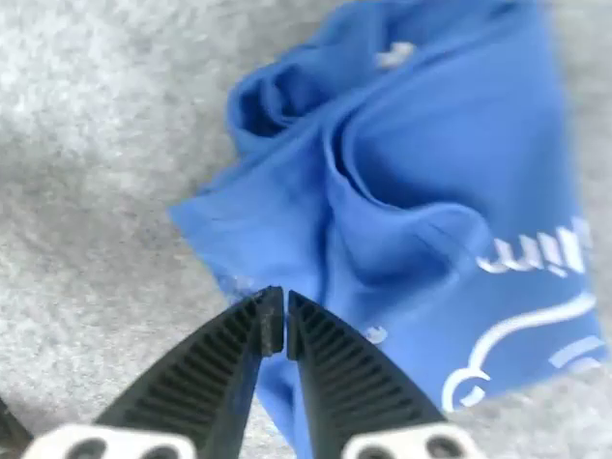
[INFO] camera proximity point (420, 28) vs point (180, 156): Point (420, 28)
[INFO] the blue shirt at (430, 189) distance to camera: 6.2 inches
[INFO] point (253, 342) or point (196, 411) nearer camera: Point (196, 411)
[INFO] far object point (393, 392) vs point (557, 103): Point (557, 103)
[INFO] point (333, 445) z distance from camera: 3.1 inches
